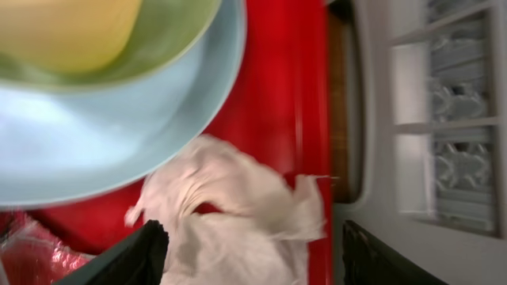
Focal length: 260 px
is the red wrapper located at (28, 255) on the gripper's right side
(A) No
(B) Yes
A
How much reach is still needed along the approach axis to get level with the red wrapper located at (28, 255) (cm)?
0.7 cm
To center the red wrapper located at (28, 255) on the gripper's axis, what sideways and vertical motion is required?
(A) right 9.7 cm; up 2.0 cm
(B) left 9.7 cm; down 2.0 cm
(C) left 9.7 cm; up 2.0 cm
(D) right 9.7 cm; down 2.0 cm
B
